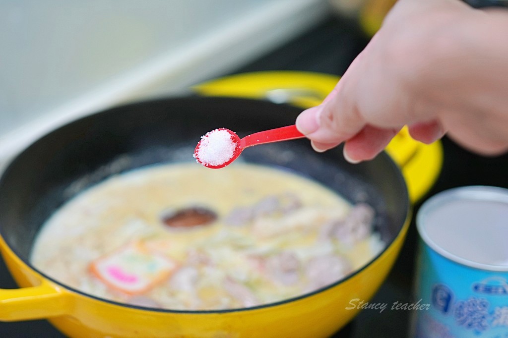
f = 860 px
**Could you check which is nearer to the camera, the cooked food in pot or the spoon handle at [271, 136]? Reply in plain English.**
The spoon handle, by the look of it.

**What does the white powder in spoon at [215, 148] measure across? A rough figure will do. Reply in plain English.**
Just about 22 millimetres.

**the spoon handle at [271, 136], width
A rough figure will do. Reply in plain English.**
6 millimetres or so.

**What's the z-distance of the red measuring spoon at [250, 141] from the camera? A rough figure will do. Reply in plain English.**
444 millimetres from the camera.

**Checking: how far is the red measuring spoon at [250, 141] from the white powder in spoon at [215, 148]? A rough figure will do. Reply in plain English.**
Close to 18 millimetres.

